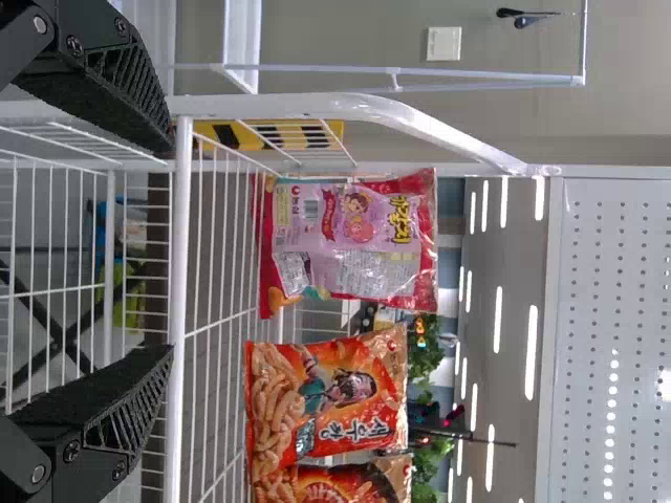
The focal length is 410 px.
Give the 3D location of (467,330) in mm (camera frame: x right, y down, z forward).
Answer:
(2002, 1261, 6226)

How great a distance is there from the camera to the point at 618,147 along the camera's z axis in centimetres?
138.3

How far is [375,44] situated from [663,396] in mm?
1410

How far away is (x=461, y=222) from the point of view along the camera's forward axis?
6.244m

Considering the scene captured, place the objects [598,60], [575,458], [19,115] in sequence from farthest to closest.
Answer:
[598,60]
[575,458]
[19,115]

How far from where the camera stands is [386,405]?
0.505 m

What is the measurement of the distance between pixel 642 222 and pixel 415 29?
4.092 ft

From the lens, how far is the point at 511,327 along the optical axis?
180.72 inches

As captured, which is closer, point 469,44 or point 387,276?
point 387,276

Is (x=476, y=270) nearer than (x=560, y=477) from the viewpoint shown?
No

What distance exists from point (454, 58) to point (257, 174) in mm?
1150

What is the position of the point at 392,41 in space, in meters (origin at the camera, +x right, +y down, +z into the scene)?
(0.211, -0.755, 1.498)

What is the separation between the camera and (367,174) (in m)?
0.550

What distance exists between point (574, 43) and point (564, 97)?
177mm

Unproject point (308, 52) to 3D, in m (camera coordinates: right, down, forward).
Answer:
(-0.100, -0.749, 1.576)

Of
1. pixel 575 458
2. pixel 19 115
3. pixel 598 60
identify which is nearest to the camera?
pixel 19 115

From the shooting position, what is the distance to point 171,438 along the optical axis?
0.315m

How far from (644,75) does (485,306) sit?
4.471 metres

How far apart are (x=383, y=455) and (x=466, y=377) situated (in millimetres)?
6026

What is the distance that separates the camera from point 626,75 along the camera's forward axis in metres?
1.358

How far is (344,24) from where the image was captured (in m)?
1.546

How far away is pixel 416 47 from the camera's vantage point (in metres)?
1.475
